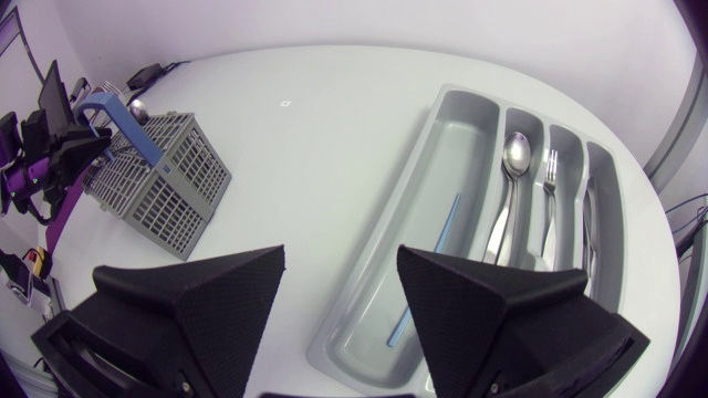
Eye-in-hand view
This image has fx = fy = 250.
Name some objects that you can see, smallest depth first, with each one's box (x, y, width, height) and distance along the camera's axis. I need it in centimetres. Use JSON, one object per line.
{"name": "blue straw", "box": [387, 193, 73, 154], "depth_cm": 19.8}
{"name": "gray cutlery basket", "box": [83, 113, 148, 147], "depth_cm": 23.2}
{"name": "metal fork", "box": [542, 149, 16, 121], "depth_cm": 24.1}
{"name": "metal spoon", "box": [128, 100, 21, 25], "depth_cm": 24.5}
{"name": "metal spoon", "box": [497, 132, 34, 133], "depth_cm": 26.0}
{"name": "gray cutlery tray", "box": [306, 85, 318, 311], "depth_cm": 30.5}

